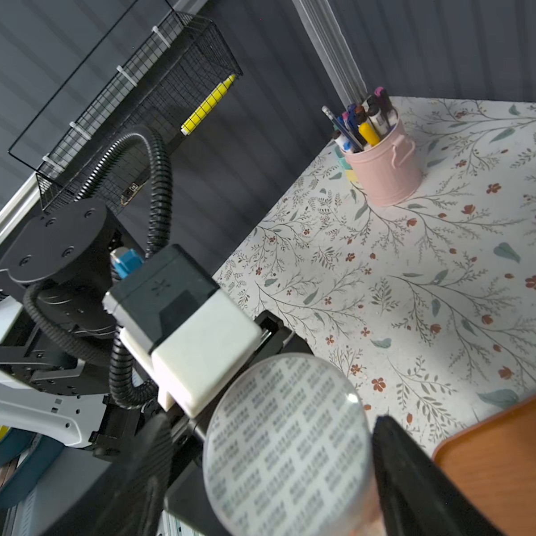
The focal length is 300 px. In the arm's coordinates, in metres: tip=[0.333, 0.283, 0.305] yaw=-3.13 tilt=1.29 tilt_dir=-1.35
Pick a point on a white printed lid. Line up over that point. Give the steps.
White printed lid: at (286, 471)
Spot straight below the gripper: (277, 434)
Error right in the picture ≈ 0.008 m
Error up in the picture ≈ -0.011 m
Picture right, in the arm's axes = (cos(yaw), sin(yaw)) = (cos(-3.13), sin(-3.13)) = (-1.000, -0.012)
Picture up, in the arm's axes = (-sin(yaw), cos(yaw)) = (0.012, -1.000)
Move = error right · picture right + error up · picture up = 0.008 · (-1.000, -0.012) + (-0.011) · (0.012, -1.000) = (-0.008, 0.011) m
New position = tip + move = (0.333, 0.283) + (-0.008, 0.011) = (0.325, 0.294) m
Length of the move = √((-0.008)² + 0.011²) = 0.014 m
Already lined up (within 0.02 m)? 0.014 < 0.02, so yes
